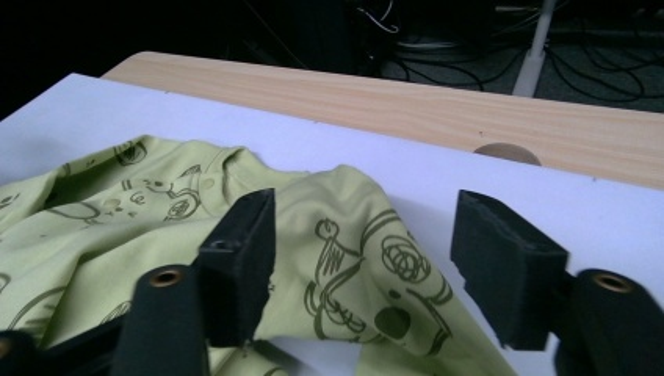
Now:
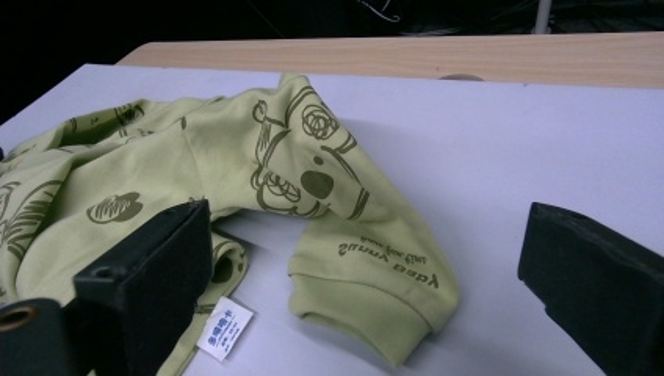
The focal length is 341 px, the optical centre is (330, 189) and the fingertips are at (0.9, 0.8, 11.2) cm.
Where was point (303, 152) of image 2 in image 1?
[379, 286]
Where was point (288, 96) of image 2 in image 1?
[365, 219]
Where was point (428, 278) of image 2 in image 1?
out of view
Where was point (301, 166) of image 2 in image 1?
[376, 304]
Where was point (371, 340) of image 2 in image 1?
out of view
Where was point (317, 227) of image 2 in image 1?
[376, 354]
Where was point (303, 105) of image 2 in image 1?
[383, 233]
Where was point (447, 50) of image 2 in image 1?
[488, 110]
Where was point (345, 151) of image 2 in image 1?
[440, 303]
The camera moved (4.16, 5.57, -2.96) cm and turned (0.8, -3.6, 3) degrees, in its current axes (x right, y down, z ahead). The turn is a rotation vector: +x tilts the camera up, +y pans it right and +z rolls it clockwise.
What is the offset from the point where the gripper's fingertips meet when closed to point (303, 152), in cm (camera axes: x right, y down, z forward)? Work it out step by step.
Same point in image 1: (379, 286)
Lens distortion: small
With the camera's turn undone = (379, 286) rotated by (-0.8, 3.6, -3) degrees = (407, 289)
Shift in y = 289 - 152 = 137 px
Pixels from centre = 289 - 189 = 100 px
Depth = (focal length * move down - pixels from centre * move ahead) / shift = (341 * 5.57 - 100 * (-2.96)) / 137 = (1899.37 - (-296)) / 137 = 2195.37 / 137 = 16.0 cm
Right of the camera = (x - centre x) * depth / focal length = (303 - 330) * 16.0 / 341 = -1.3 cm
Down from the camera = (y - centre y) * depth / focal length = (152 - 189) * 16.0 / 341 = -1.7 cm
Offset = (right, down, depth) - fingertips = (-1.3, -1.7, 16.0) - (0.9, 0.8, 11.2) = (-2.2, -2.5, 4.8) cm
Between the fingers? no
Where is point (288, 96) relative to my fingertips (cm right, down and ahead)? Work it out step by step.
Same point in image 1: (365, 219)
Lens distortion: small
With the camera's turn undone = (365, 219) rotated by (-0.8, 3.6, -3) degrees = (389, 222)
Shift in y = 222 - 96 = 126 px
Pixels from centre = 222 - 189 = 33 px
Depth = (focal length * move down - pixels from centre * move ahead) / shift = (341 * 5.57 - 33 * (-2.96)) / 126 = (1899.37 - (-97.68)) / 126 = 1997.05 / 126 = 15.8 cm
Right of the camera = (x - centre x) * depth / focal length = (288 - 330) * 15.8 / 341 = -1.9 cm
Down from the camera = (y - centre y) * depth / focal length = (96 - 189) * 15.8 / 341 = -4.3 cm
Offset = (right, down, depth) - fingertips = (-1.9, -4.3, 15.8) - (0.9, 0.8, 11.2) = (-2.8, -5.1, 4.6) cm
Between the fingers? no
